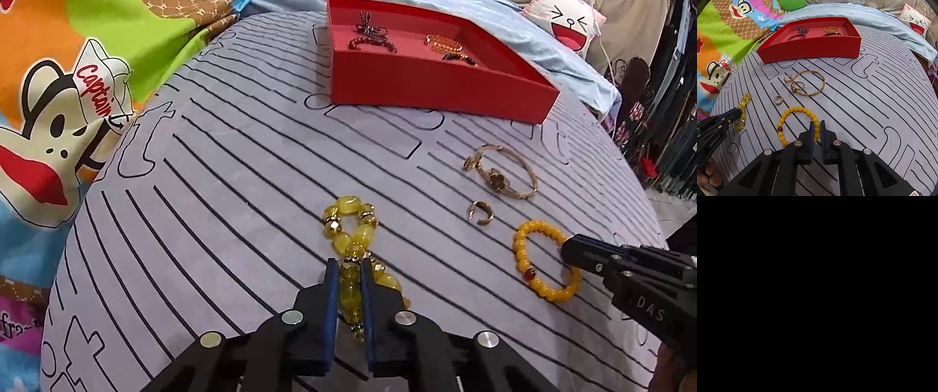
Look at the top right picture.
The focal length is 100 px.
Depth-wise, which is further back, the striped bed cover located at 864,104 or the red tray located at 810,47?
The red tray
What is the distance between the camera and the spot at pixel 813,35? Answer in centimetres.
About 28.7 centimeters
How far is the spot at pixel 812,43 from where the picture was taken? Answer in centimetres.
About 17.2 centimeters
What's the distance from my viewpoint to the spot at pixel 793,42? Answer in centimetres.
About 17.2 centimeters
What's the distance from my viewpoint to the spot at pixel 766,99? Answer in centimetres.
About 16.6 centimeters
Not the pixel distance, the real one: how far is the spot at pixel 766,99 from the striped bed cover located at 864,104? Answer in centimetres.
About 16.8 centimeters
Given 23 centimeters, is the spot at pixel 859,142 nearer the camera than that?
Yes
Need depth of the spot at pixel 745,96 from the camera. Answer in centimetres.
About 16.8 centimeters
